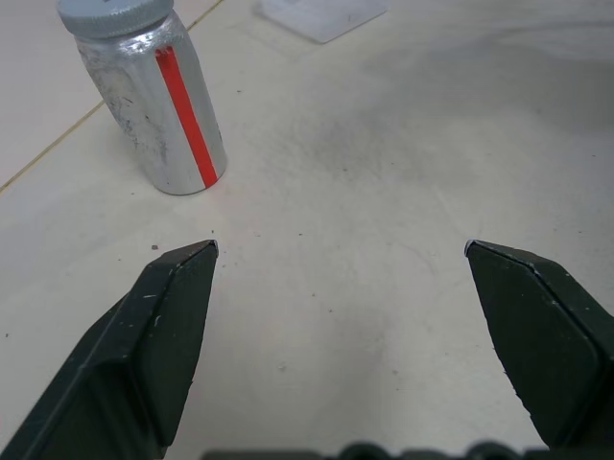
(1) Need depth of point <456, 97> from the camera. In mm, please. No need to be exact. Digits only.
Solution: 275
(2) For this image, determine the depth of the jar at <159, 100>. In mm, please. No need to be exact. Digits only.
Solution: 186
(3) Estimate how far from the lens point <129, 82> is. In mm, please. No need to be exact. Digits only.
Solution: 176
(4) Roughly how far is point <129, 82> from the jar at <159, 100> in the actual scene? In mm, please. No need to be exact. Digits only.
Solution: 15
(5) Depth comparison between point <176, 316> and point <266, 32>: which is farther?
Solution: point <266, 32>
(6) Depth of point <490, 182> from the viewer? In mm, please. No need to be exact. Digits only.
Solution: 227
